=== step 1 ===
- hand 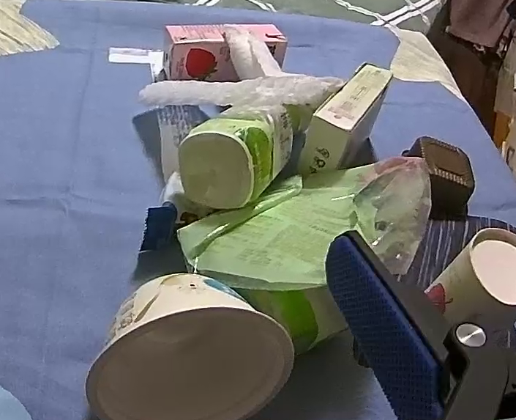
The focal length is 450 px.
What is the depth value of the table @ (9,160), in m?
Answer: 0.31
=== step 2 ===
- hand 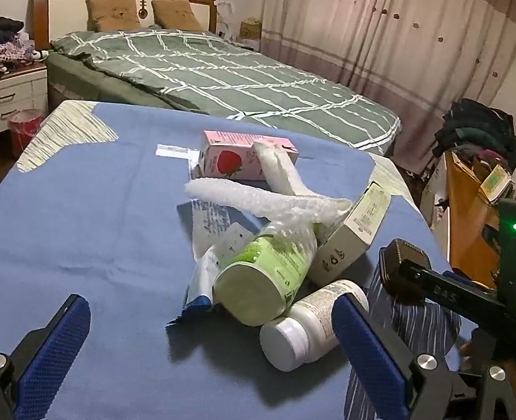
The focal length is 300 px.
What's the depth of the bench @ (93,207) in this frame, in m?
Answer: 0.27
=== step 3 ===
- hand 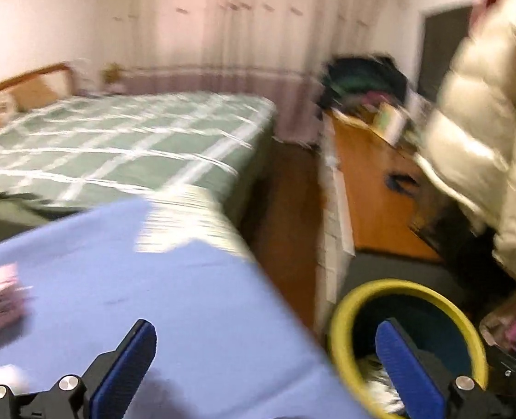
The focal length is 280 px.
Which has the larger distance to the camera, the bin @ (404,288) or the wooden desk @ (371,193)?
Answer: wooden desk
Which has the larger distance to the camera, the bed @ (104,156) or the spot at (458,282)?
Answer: bed @ (104,156)
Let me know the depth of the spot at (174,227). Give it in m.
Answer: 0.35
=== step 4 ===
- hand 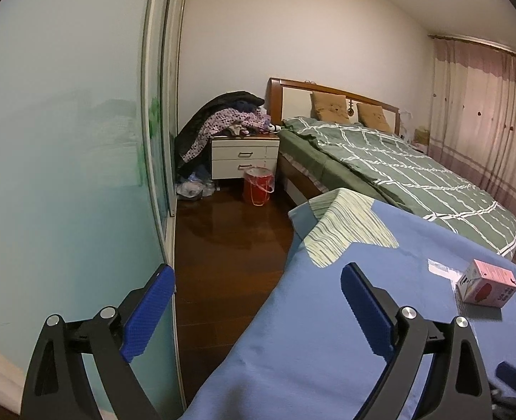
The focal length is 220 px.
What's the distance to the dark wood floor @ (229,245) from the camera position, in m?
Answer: 1.39
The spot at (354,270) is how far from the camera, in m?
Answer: 0.10
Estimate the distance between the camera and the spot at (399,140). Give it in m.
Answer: 2.05
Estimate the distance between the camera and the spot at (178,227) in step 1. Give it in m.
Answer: 0.29
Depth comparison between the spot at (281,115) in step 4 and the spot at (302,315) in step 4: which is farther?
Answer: spot at (281,115) in step 4
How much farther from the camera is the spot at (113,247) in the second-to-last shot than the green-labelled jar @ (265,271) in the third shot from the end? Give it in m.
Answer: 0.12
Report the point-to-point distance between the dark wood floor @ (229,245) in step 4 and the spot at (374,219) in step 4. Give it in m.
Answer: 1.16
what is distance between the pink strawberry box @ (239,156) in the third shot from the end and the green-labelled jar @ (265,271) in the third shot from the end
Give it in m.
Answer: 0.19
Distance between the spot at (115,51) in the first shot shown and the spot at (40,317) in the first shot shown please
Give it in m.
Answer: 0.32
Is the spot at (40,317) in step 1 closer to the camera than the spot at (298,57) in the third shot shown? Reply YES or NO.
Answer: YES
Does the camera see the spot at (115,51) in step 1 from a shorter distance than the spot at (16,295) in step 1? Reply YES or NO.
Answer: NO
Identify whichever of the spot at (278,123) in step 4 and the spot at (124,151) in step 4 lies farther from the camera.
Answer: spot at (278,123) in step 4
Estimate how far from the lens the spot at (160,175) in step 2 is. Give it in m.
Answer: 0.34
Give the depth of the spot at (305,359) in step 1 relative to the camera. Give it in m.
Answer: 0.26
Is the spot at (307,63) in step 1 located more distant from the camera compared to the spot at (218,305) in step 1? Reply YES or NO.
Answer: YES
